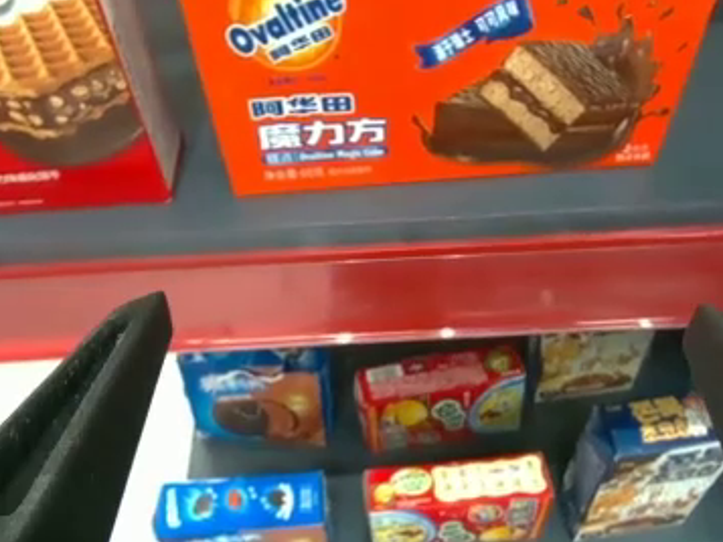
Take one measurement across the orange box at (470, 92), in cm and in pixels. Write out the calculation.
Physical span ≈ 16.3 cm
Edges: (205, 92), (681, 92)
Span in the image = 681 - 205 = 476 px
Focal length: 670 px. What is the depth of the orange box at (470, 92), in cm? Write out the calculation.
Depth = focal length * physical span / span in the image = 670 * 16.3 / 476 = 22.9 cm
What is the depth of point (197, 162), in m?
0.261
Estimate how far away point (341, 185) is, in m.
0.250
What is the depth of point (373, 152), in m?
0.240
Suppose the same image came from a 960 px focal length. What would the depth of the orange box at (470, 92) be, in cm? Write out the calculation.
Depth = focal length * physical span / span in the image = 960 * 16.3 / 476 = 32.9 cm
